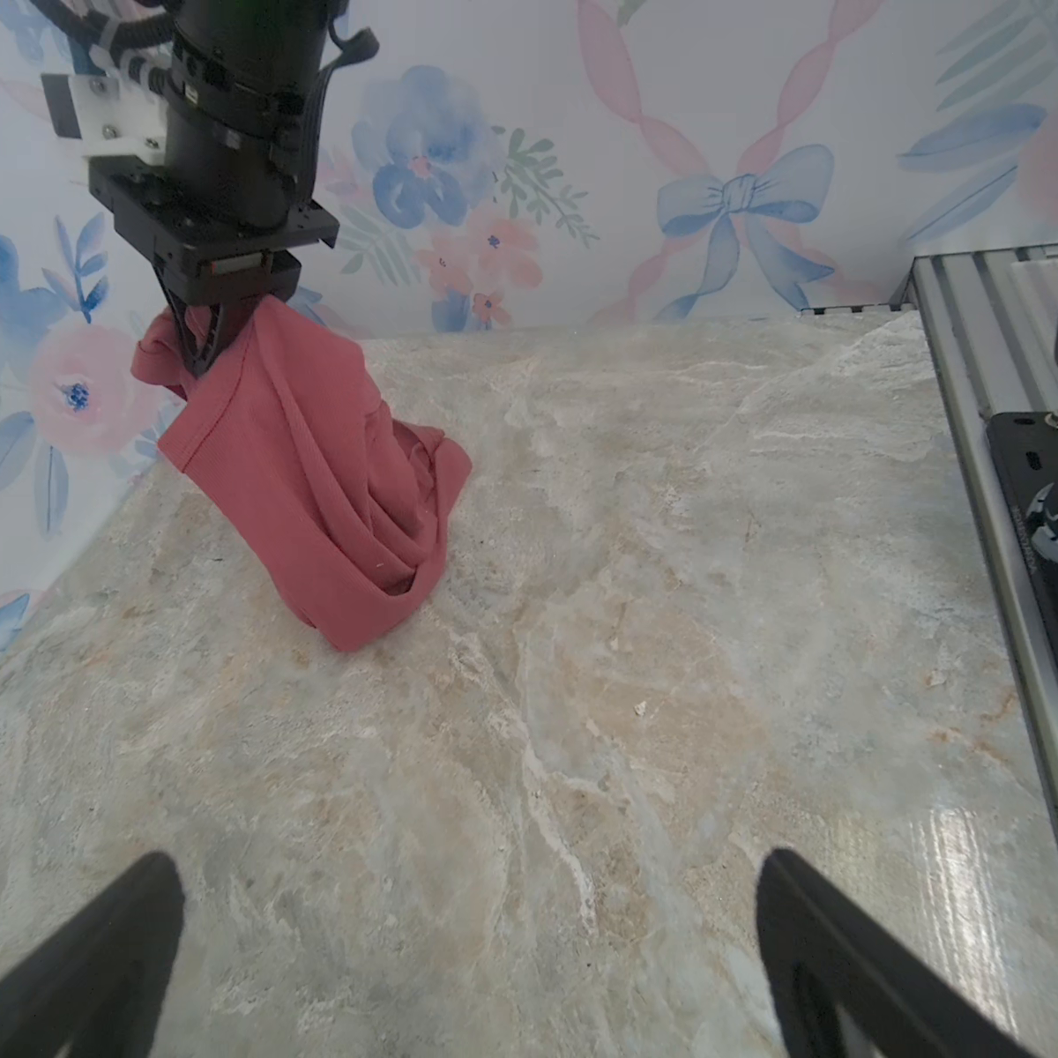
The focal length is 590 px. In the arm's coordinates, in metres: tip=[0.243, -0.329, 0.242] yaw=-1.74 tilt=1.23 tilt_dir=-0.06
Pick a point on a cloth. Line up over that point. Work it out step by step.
Cloth: at (332, 482)
Spot straight below the gripper: (608, 1034)
Gap right in the picture ≈ -0.109 m
Gap up in the picture ≈ 0.229 m
Picture right, in the arm's axes = (cos(yaw), sin(yaw)) = (cos(-1.74), sin(-1.74)) = (-0.168, -0.986)
Picture up, in the arm's axes = (-sin(yaw), cos(yaw)) = (0.986, -0.168)
Move = gap right × picture right + gap up × picture up = -0.109 × (-0.168, -0.986) + 0.229 × (0.986, -0.168) = (0.244, 0.069) m
New position = tip + move = (0.243, -0.329) + (0.244, 0.069) = (0.487, -0.260) m
Distance to move = √(0.244² + 0.069²) = 0.254 m
Already lined up (within 0.02 m)? 0.254 ≥ 0.02, so no
